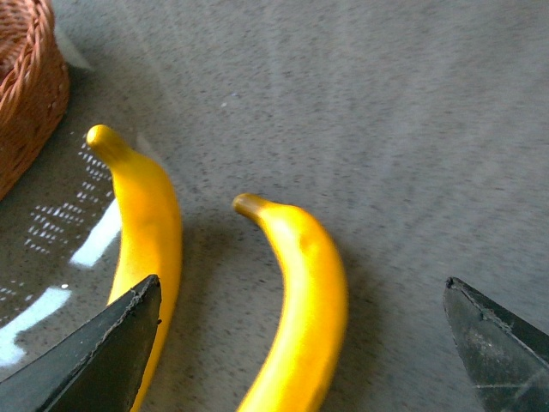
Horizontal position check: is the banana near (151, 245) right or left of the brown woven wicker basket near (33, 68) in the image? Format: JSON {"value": "right"}
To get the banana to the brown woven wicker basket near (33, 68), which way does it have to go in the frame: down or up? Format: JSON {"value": "up"}
